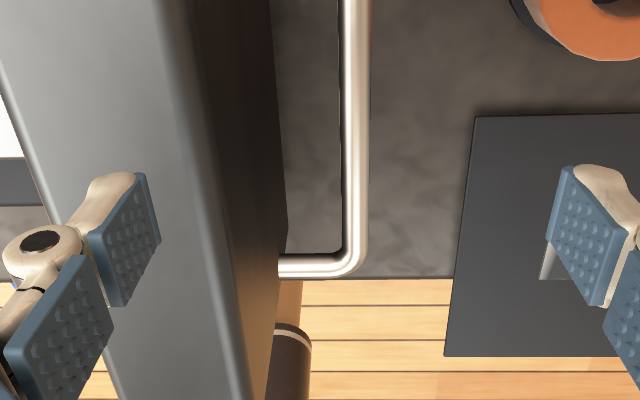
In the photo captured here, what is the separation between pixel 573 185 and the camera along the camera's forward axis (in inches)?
4.91

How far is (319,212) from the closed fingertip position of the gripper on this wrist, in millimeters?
267

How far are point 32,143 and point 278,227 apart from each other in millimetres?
177

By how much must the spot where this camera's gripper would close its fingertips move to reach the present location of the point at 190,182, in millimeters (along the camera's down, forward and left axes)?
(-6, 21, 48)

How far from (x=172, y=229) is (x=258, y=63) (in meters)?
0.112

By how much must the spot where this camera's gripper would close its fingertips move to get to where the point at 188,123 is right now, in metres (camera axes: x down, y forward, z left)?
(-0.023, 0.011, 0.046)

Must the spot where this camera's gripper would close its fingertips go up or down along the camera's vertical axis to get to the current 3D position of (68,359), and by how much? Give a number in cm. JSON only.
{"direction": "down", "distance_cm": 3.0}

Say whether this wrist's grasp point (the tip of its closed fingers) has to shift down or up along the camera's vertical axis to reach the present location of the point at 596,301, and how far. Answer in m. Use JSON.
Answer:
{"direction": "down", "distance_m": 0.022}

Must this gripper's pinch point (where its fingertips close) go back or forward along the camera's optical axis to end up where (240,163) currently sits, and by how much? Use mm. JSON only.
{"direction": "forward", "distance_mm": 64}

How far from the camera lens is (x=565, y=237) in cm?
13.0

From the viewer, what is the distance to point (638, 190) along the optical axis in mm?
378

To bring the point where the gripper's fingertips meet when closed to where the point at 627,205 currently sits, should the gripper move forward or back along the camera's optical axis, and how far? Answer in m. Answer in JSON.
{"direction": "back", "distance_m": 0.026}

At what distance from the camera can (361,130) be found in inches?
7.79

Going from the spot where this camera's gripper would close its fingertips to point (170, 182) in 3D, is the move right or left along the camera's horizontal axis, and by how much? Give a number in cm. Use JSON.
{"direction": "left", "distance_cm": 5.4}

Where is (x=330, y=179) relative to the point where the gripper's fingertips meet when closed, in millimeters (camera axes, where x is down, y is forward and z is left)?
(-16, 250, 0)

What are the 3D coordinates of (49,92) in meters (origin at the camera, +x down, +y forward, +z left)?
(-0.030, 0.146, 0.076)

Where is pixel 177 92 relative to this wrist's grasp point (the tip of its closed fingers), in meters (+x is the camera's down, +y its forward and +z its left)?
(-0.031, 0.006, 0.048)

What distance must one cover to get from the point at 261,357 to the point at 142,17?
0.167 m

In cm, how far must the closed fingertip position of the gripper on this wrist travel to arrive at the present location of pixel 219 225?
5.4

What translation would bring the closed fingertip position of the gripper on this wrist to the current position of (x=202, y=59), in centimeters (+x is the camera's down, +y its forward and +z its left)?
(-4.2, 1.1, 4.2)
